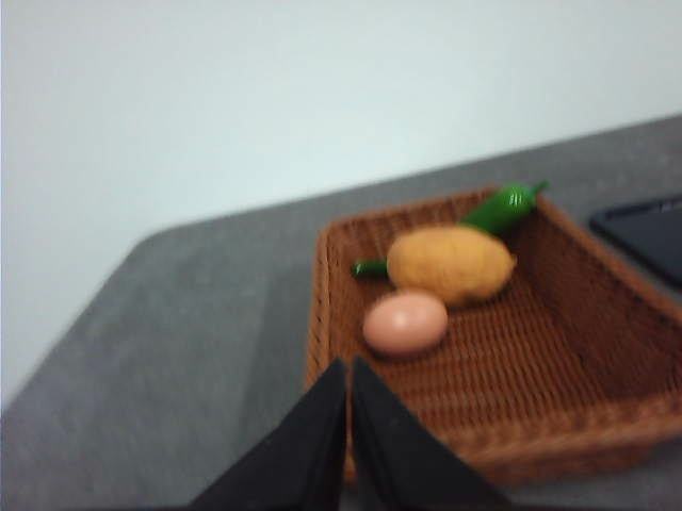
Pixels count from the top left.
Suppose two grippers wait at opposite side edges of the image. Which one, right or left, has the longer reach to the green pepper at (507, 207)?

Left.

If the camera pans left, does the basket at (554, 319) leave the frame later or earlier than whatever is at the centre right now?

Earlier.

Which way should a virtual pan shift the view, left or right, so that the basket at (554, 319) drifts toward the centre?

Right.

